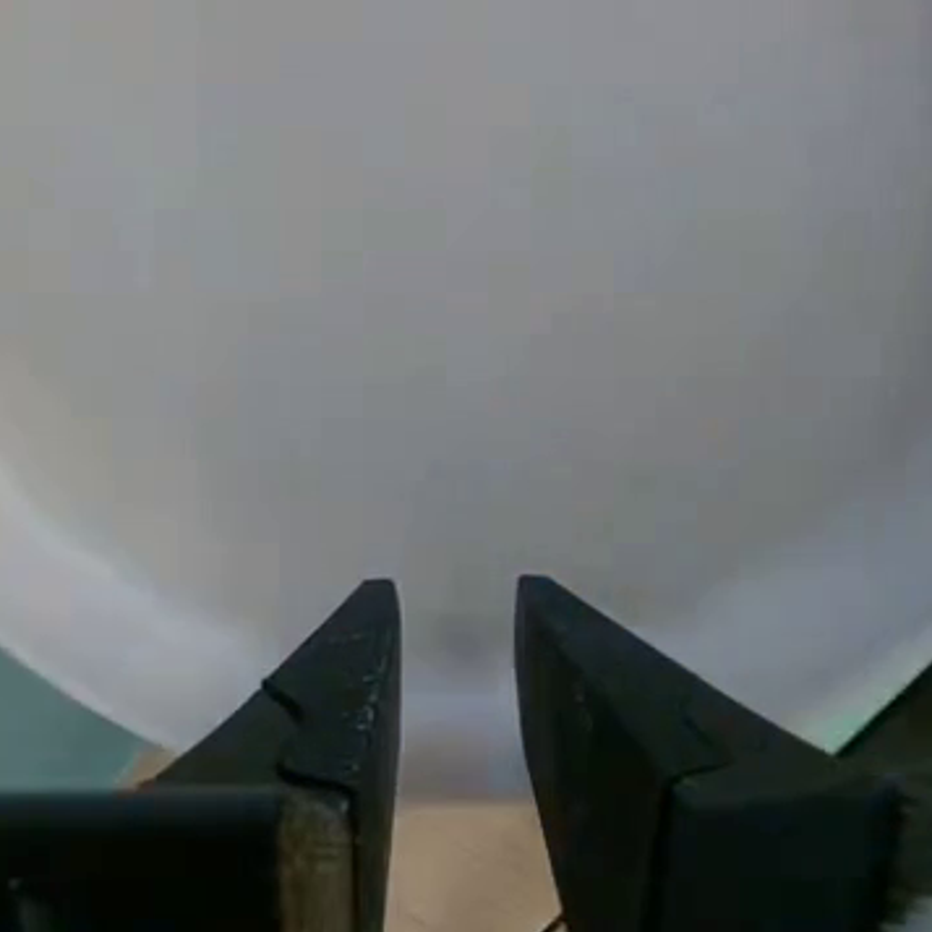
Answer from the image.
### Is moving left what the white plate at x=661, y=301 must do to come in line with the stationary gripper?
Yes

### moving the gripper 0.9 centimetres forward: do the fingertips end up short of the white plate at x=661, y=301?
Yes

